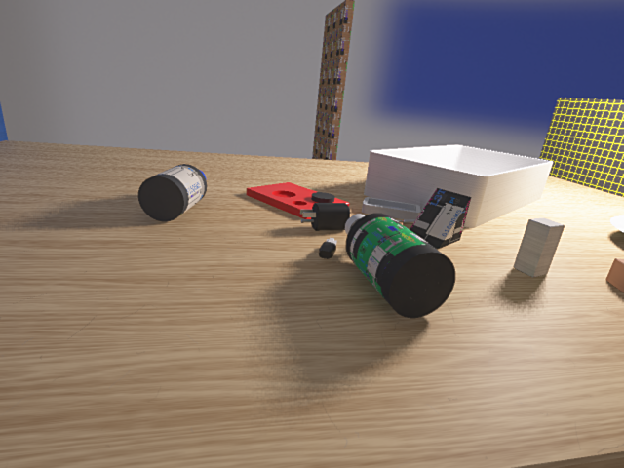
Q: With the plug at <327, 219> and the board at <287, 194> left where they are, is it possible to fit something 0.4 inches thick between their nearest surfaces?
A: yes
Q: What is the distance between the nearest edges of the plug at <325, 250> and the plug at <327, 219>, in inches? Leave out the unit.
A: 1.6
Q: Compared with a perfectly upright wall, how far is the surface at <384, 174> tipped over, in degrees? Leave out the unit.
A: 0
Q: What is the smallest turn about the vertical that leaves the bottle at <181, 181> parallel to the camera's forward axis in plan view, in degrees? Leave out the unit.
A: 2
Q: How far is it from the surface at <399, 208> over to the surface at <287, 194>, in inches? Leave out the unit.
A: 7.3
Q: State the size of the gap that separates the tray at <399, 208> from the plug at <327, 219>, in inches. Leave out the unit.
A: 3.2
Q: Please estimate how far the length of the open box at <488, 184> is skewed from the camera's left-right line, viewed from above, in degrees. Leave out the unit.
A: 44
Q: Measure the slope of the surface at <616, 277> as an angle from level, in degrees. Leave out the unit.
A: 90
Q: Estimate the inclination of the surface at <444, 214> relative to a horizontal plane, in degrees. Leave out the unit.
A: 46
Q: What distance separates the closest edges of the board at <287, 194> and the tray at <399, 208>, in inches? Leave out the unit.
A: 0.8
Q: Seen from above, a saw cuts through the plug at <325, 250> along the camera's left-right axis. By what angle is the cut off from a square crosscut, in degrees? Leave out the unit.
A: 12
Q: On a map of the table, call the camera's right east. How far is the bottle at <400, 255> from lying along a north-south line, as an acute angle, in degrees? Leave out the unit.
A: 18
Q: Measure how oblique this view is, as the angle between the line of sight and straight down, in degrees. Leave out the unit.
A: 69
